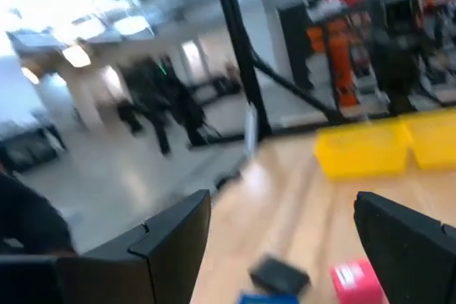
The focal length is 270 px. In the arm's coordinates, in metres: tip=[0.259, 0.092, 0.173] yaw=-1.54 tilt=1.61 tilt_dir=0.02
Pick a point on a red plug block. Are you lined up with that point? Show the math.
Red plug block: at (359, 290)
Spot straight below the gripper: below the image
Error right in the image ≈ 0.042 m
Error up in the image ≈ 0.090 m
Image right, in the arm's axes = (cos(yaw), sin(yaw)) = (cos(-1.54), sin(-1.54)) = (0.031, -1.000)
Image up, in the arm's axes = (-sin(yaw), cos(yaw)) = (1.000, 0.031)
Move = error right * image right + error up * image up = 0.042 * (0.031, -1.000) + 0.090 * (1.000, 0.031) = (0.091, -0.039) m
Goal = tip + move = (0.259, 0.092) + (0.091, -0.039) = (0.350, 0.053) m
Distance to move = sqrt(0.091^2 + (-0.039)^2) = 0.099 m
Lined up (within 0.02 m)? 0.099 >= 0.02, so no
